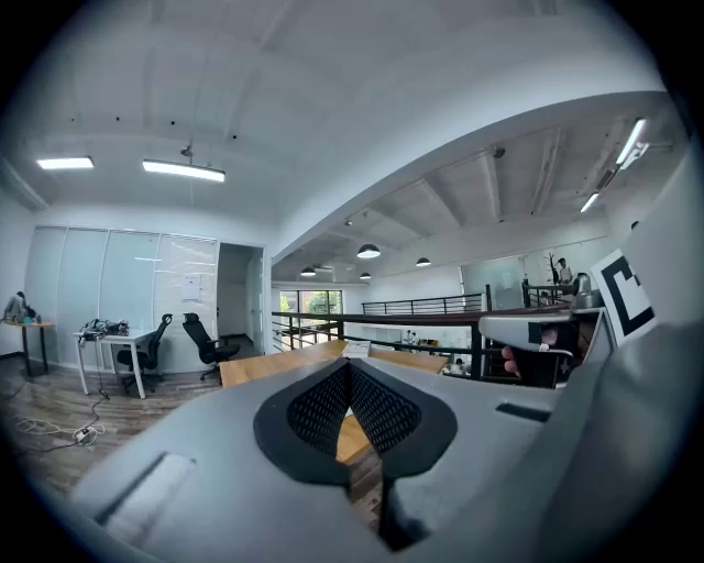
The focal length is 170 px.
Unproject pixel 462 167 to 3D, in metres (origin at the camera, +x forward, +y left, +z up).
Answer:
(2.766, -2.430, 2.324)

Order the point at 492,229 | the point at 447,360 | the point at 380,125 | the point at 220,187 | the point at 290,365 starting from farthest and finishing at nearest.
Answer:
the point at 492,229 → the point at 220,187 → the point at 380,125 → the point at 290,365 → the point at 447,360

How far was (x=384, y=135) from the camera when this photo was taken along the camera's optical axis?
1.330 m

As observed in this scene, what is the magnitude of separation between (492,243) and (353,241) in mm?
5287

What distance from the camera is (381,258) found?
310.79 inches

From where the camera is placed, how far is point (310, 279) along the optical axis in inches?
271.43

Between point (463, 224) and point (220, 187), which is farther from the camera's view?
point (463, 224)

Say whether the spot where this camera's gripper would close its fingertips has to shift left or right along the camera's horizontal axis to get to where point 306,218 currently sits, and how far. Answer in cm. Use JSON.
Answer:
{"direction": "left", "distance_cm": 63.5}

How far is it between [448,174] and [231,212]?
15.308 feet

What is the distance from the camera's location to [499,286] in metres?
4.975

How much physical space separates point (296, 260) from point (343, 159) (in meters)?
5.248

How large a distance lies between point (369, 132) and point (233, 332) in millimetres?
6485

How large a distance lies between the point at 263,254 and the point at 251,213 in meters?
0.913

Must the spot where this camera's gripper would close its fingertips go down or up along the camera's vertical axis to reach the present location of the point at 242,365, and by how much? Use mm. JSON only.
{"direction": "down", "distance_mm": 494}

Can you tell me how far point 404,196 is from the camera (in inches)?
150.42

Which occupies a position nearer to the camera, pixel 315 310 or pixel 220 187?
pixel 220 187

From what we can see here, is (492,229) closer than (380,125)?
No

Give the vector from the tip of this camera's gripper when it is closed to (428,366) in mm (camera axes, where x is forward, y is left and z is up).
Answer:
(623, -395, -408)

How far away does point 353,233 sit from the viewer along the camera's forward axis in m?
5.474

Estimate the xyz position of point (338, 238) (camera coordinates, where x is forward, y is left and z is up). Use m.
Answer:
(5.960, 0.391, 1.391)

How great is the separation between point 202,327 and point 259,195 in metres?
2.864

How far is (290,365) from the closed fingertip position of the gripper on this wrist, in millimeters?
975

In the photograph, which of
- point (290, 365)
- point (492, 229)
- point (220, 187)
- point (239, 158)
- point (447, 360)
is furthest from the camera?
point (492, 229)

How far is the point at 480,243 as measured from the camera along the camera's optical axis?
5154 mm

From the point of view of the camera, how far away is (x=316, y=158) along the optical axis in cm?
232.3

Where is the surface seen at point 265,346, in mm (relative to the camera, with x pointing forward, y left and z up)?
(2925, 1639, -1401)

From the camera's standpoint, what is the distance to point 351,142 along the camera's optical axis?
1707mm
